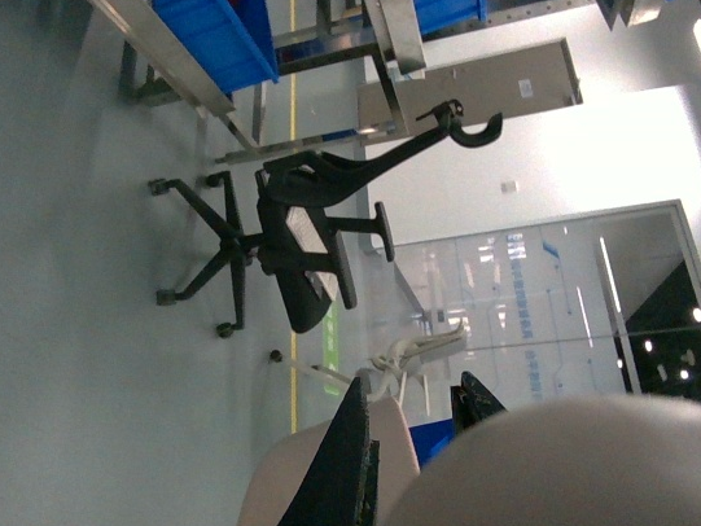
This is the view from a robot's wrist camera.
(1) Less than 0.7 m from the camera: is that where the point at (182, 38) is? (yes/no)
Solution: no
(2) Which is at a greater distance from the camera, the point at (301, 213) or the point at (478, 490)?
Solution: the point at (301, 213)
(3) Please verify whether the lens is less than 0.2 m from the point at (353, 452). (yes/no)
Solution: yes
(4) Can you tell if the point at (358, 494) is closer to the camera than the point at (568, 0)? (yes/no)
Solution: yes
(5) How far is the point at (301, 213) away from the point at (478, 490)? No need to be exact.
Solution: 1.76 m
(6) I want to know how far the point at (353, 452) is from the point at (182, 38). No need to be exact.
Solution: 1.41 m
